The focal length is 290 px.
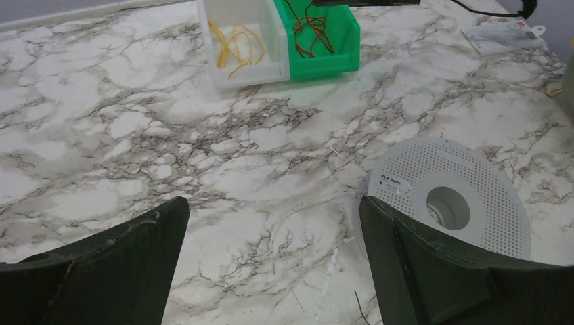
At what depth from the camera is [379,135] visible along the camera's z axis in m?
0.467

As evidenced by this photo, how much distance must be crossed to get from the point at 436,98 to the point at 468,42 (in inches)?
7.73

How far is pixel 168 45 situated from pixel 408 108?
42.8cm

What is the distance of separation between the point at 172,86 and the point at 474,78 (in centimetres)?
55.1

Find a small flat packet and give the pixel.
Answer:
(503, 35)

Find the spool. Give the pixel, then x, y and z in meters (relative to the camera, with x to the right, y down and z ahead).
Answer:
(474,176), at (0.236, 0.013, 0.371)

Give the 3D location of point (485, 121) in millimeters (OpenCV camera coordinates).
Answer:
(342, -77, 507)

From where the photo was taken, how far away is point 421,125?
1.596ft

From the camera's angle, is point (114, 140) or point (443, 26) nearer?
point (114, 140)

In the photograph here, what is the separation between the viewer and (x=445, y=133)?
1.588ft

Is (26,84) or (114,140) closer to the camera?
(114,140)

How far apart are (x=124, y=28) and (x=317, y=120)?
0.380 metres

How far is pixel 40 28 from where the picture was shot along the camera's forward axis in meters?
0.493

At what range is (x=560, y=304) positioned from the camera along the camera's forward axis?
4.6 centimetres

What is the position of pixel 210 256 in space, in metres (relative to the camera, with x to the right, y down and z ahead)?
(-0.097, 0.110, 0.355)

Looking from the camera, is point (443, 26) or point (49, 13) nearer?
point (49, 13)

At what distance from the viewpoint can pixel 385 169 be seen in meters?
0.361

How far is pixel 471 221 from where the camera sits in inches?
13.51

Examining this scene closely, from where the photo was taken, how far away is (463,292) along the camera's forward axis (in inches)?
2.54
